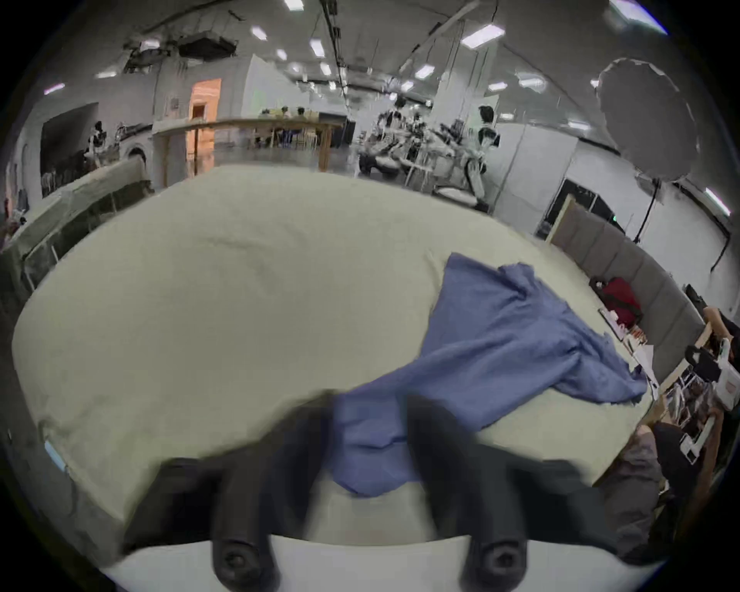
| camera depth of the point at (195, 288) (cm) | 21.6 |
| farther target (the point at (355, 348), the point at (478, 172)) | point at (478, 172) |
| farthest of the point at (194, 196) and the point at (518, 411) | point at (194, 196) |
